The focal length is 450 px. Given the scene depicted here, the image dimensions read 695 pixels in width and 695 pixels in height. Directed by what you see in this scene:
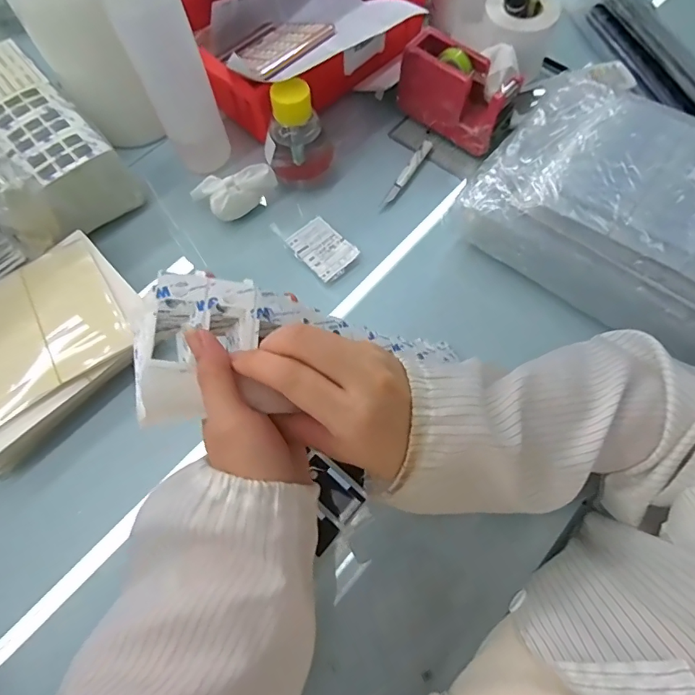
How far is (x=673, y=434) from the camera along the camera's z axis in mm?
293

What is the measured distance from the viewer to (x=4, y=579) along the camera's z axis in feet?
1.415

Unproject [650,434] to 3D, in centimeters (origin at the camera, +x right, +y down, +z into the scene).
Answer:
(19.9, 5.7, 29.7)

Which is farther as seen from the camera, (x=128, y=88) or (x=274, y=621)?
(x=128, y=88)

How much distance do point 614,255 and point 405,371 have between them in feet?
0.815

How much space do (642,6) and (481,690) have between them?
2.546ft

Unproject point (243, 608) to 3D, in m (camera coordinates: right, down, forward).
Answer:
(-0.052, 0.131, 0.227)

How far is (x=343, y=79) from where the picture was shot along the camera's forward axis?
0.553 metres

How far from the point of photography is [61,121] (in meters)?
0.462

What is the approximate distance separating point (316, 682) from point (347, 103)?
0.624 metres

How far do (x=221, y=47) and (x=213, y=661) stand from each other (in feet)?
2.155

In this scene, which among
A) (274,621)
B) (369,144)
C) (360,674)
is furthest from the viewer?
(369,144)

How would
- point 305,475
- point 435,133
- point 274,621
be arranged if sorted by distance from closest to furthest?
point 274,621 < point 305,475 < point 435,133

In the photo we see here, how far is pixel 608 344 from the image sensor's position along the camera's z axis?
34.7cm

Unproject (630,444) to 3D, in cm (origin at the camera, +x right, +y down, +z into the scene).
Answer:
(18.7, 6.4, 29.9)

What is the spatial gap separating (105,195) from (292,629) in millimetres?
449

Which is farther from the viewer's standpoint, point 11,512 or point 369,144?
point 369,144

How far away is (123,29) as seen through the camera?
394 millimetres

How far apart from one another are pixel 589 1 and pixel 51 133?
2.212 feet

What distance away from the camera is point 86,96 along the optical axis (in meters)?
0.505

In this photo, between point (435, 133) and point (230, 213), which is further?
point (435, 133)

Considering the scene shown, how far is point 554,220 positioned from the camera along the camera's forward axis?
1.309 feet

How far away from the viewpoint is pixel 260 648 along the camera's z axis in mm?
225
